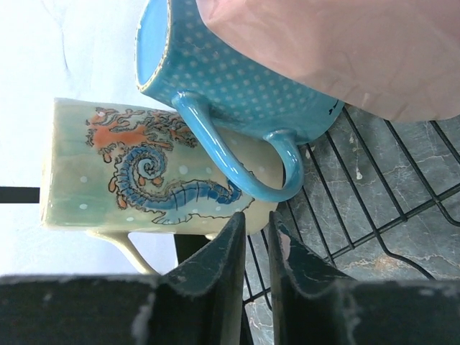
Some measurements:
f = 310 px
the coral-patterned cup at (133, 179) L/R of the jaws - left
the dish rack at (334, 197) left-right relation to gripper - right
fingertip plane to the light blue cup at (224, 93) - 4.4 centimetres
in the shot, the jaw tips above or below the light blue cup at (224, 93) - below
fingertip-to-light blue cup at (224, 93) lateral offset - left: 1.4 centimetres
